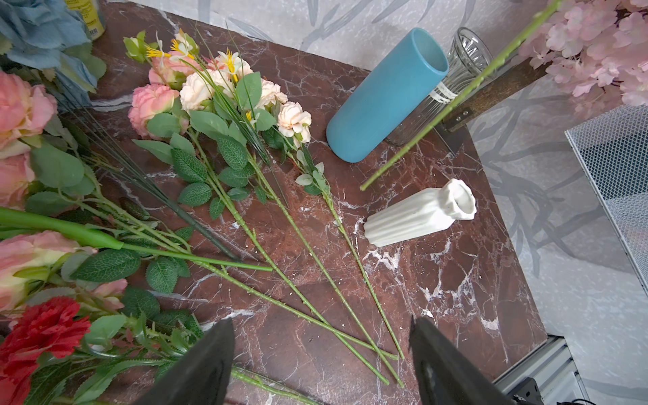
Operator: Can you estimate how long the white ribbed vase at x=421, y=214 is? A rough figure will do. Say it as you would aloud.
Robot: eighteen centimetres
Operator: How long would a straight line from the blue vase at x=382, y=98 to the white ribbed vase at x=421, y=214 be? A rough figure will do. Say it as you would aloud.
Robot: seventeen centimetres
